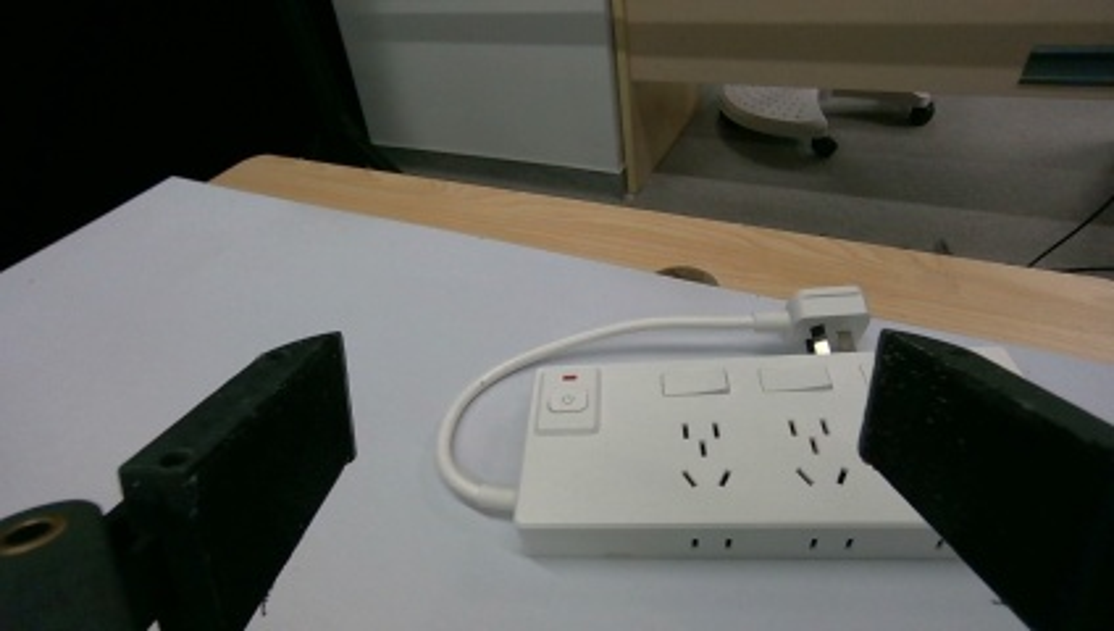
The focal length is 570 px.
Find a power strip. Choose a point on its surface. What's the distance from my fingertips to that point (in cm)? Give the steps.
Where the fingertips would meet: pixel (601, 348), depth: about 11.2 cm
Power strip: pixel (689, 458), depth: about 23.5 cm
Forward = object depth - fingertip depth = 23.5 - 11.2 = 12.3 cm
Right of the fingertips: about 4.6 cm
Down from the fingertips: about 5.3 cm
Total distance = sqrt(forward^2 + right^2 + down^2) = sqrt(12.3^2 + 4.6^2 + 5.3^2) = 14.2 cm
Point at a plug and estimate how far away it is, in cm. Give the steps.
Position in the image: (828, 314)
Opposite edges: (792, 320), (868, 320)
Size in pixels = 868 - 792 = 76 px
Actual size: about 3.6 cm
Distance from the camera = focal length * actual size / size in pixels = 570 * 3.6 / 76 = 27.0 cm
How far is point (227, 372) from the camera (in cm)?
35.8
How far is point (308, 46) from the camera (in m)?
1.342
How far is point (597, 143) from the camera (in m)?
1.593
